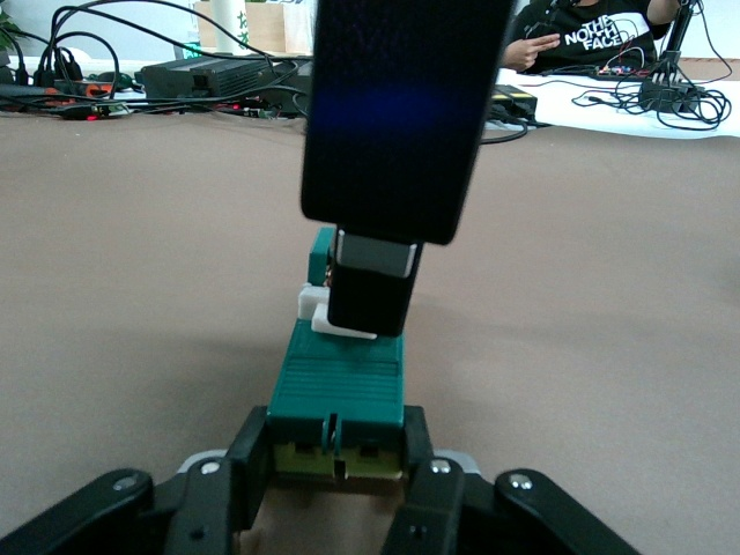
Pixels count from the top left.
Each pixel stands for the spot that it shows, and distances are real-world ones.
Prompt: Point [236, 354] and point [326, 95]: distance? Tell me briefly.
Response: Straight line: 138 mm.

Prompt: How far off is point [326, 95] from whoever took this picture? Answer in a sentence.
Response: That's 105 mm.

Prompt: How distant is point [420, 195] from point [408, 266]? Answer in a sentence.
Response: It comes to 28 mm.

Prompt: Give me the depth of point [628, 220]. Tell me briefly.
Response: 346 mm.

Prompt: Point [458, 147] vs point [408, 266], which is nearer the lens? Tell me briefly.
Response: Point [458, 147], by the look of it.

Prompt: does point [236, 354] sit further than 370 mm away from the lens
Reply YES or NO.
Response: NO

